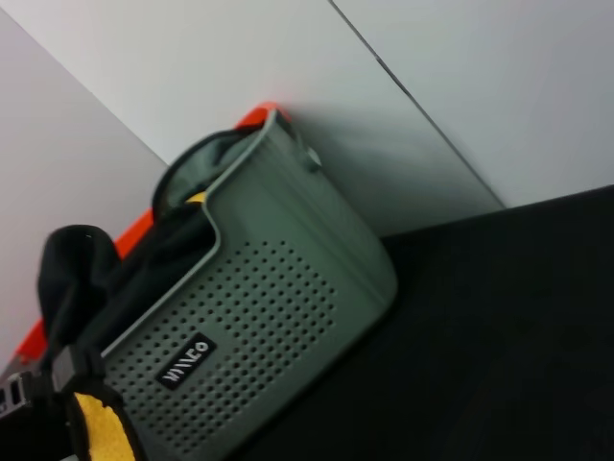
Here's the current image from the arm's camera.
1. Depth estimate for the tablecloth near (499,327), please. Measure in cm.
Around 41.6 centimeters
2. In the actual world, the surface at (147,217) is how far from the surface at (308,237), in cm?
Around 29.8 centimeters
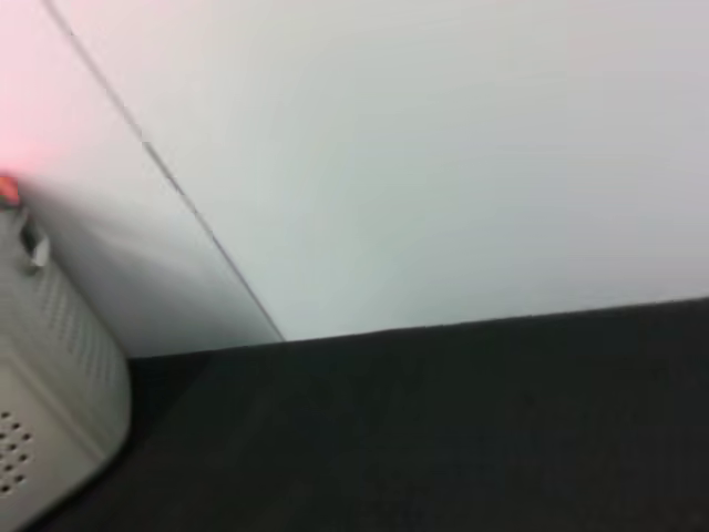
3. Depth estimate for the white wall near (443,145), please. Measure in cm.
Around 42.2 centimeters
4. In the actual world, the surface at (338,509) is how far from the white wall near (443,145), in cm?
Around 22.4 centimeters
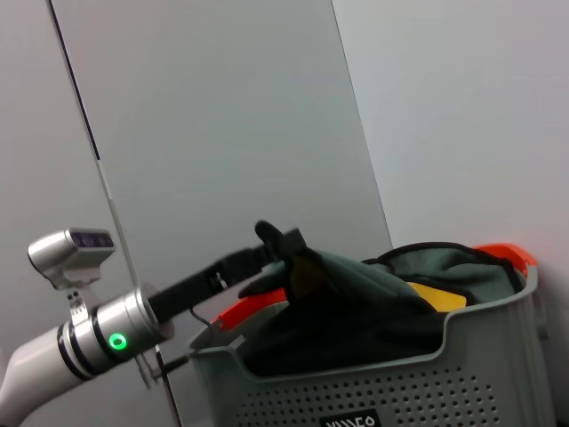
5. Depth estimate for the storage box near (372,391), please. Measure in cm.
Around 48.5 centimeters
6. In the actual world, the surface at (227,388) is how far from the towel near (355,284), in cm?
Around 16.4 centimeters
